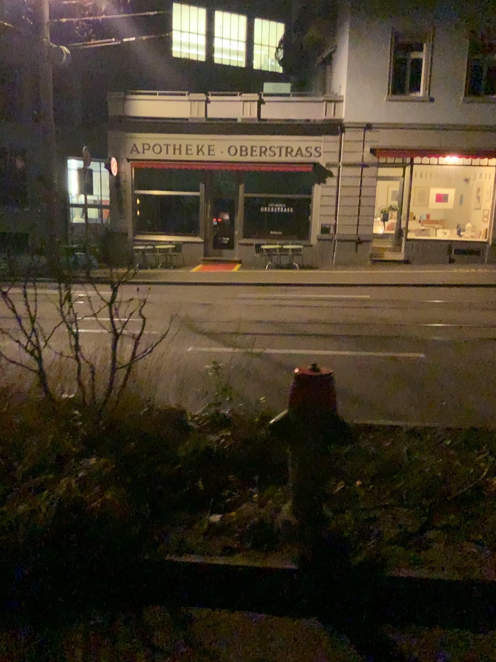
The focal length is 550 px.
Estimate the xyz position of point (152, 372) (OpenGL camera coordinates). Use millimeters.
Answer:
(-602, -310, -3510)

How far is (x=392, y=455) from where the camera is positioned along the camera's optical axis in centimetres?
319

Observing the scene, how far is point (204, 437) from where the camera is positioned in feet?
10.6

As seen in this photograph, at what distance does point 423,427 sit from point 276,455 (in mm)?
1125

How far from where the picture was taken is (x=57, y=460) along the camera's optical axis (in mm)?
2916

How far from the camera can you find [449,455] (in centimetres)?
314

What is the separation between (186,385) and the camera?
3.48 m

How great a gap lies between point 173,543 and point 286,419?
0.75 m

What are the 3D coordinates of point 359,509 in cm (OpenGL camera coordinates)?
(54, -89, -263)

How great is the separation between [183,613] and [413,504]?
48.4 inches

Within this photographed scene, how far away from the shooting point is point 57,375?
11.0ft

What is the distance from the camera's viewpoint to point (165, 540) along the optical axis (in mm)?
2447

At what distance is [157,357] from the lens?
3.53 meters

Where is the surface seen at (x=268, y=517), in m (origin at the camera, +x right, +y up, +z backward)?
(0.10, -0.89, -2.55)

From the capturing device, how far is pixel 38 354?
2969mm
